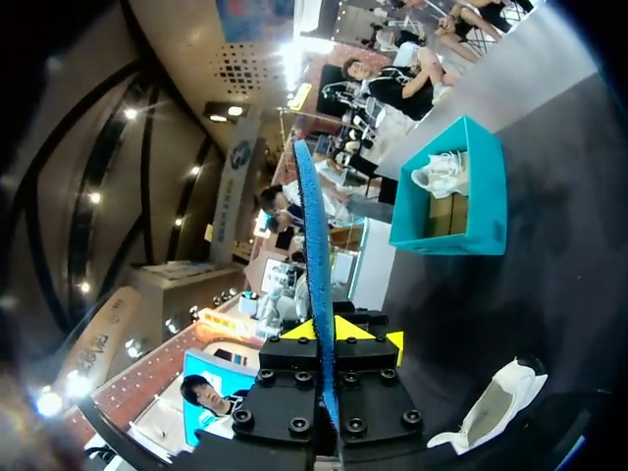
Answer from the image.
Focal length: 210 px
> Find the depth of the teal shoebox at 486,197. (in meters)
I'd estimate 0.319 m.
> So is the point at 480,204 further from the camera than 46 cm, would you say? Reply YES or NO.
NO.
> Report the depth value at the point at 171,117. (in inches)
136.5 in or so.
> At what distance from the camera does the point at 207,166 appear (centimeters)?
Approximately 569.5 cm.
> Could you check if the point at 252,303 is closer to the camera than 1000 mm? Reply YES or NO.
NO.
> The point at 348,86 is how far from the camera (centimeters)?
Maybe 466.5 cm.
